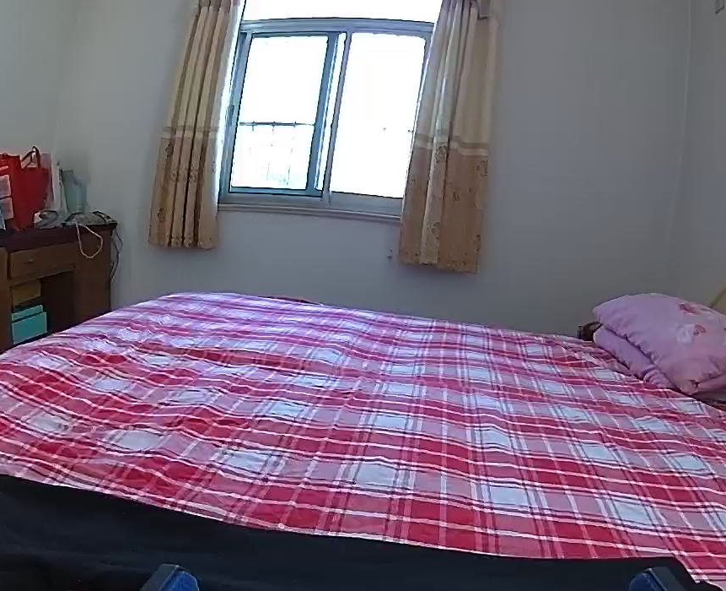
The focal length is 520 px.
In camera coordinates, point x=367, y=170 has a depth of 2.70 m.
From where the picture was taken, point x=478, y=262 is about 2.38 m away.
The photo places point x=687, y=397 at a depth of 1.01 m.
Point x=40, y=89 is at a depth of 2.33 m.
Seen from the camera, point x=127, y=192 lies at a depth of 2.86 m.
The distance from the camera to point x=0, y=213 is 1.96 m.
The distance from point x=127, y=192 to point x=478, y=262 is 2.06 m.
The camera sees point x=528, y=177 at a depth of 2.41 m.
